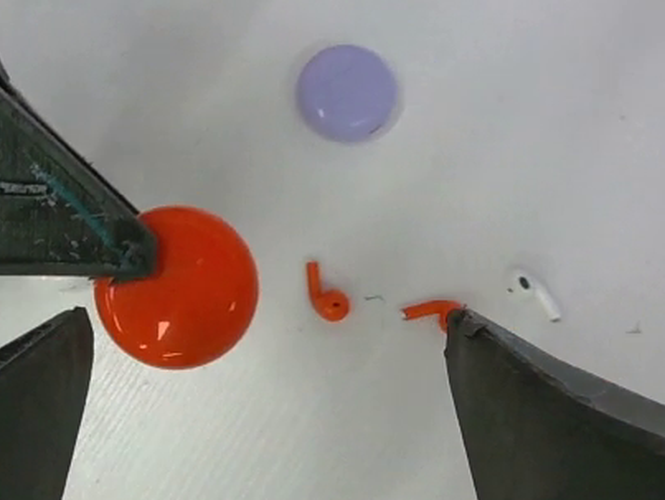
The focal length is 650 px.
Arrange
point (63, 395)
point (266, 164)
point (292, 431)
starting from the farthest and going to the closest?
point (266, 164) > point (292, 431) > point (63, 395)

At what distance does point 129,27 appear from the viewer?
1.129 feet

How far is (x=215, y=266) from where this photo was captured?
187mm

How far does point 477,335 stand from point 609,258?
223mm

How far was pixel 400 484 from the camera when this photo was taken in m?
0.306

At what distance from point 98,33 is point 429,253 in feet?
0.704

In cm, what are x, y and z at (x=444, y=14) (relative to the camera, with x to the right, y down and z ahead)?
(5.9, -12.5, 34.7)

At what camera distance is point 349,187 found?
33.0cm

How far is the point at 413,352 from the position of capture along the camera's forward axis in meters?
0.317

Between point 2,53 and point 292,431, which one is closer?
point 292,431

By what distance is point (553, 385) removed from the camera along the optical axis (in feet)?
0.330

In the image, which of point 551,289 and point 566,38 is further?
point 566,38

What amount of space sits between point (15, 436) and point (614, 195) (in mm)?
305

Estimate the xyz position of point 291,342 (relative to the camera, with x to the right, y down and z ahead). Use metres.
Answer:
(-0.021, 0.045, 0.317)

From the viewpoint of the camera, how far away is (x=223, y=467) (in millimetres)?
306

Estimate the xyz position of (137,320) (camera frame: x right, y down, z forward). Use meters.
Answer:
(-0.057, 0.021, 0.183)

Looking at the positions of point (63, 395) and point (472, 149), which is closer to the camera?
point (63, 395)

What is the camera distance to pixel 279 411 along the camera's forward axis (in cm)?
31.1

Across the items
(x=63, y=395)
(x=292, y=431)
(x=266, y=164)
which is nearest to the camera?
(x=63, y=395)

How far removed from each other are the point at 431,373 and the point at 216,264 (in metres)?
0.161

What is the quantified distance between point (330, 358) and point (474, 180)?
0.115m

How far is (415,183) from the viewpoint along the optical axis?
331 mm
